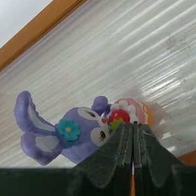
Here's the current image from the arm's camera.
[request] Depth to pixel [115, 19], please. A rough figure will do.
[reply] about 220 millimetres
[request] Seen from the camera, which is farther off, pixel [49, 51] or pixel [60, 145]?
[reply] pixel [49, 51]
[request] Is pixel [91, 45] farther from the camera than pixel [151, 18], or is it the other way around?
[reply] pixel [91, 45]
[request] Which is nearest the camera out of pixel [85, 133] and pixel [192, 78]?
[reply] pixel [85, 133]
